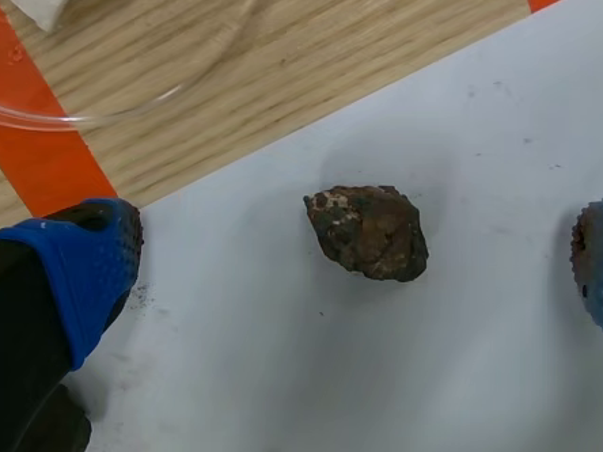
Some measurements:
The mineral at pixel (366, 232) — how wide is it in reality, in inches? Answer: It measures about 0.8 inches.
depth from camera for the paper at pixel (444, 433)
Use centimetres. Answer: That's 14.1 centimetres.
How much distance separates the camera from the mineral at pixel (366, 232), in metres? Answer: That's 0.103 metres.
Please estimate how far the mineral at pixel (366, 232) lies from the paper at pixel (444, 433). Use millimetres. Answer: 70 millimetres or so.
